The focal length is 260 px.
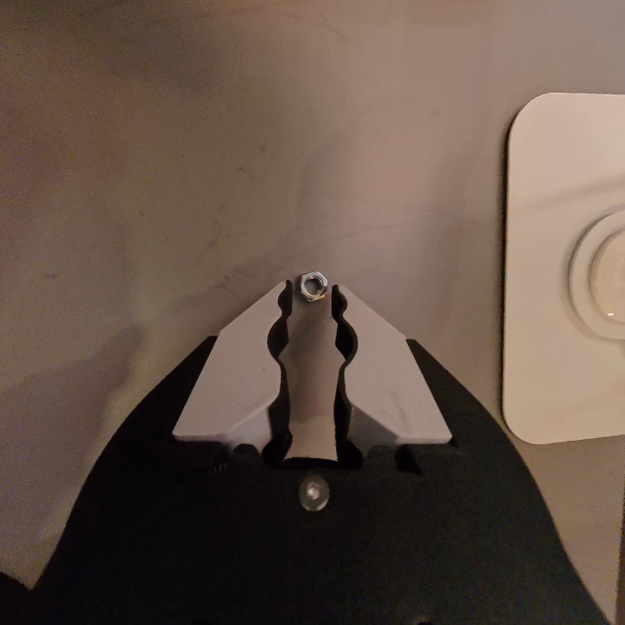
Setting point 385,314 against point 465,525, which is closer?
point 465,525

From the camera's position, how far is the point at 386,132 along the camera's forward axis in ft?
0.51

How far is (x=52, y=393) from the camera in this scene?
0.489 feet

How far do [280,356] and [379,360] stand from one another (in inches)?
3.47

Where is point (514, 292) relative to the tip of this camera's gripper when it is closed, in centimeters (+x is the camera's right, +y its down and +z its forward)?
(13.1, 0.1, 1.8)

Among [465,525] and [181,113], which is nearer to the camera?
[465,525]

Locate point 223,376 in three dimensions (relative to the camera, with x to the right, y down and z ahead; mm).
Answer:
(-27, 19, 79)

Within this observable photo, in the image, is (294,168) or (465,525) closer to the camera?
(465,525)

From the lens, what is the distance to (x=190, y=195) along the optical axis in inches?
5.83

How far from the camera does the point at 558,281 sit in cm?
17.3

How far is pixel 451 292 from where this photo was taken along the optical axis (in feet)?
0.56

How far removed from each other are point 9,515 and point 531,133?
38.5cm

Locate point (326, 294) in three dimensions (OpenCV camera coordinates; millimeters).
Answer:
(8, -11, 161)

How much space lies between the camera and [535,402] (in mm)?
179

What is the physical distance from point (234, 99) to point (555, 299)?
23.4 centimetres

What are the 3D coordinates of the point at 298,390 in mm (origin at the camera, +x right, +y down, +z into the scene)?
(-9, 49, 165)

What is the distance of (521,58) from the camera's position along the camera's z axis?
0.16 meters

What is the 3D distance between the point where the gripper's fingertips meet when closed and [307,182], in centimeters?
6.2

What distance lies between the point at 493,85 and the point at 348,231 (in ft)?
0.42

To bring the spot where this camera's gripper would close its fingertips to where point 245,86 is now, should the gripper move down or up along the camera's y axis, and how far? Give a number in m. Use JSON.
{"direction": "up", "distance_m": 0.112}

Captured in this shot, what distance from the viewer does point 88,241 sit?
14.4 centimetres

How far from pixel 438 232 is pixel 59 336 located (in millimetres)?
231

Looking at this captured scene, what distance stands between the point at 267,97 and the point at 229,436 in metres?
0.17

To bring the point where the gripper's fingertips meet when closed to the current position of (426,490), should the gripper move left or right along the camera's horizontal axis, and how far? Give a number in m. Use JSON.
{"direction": "right", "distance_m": 0.021}

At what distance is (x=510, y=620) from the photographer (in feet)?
0.12
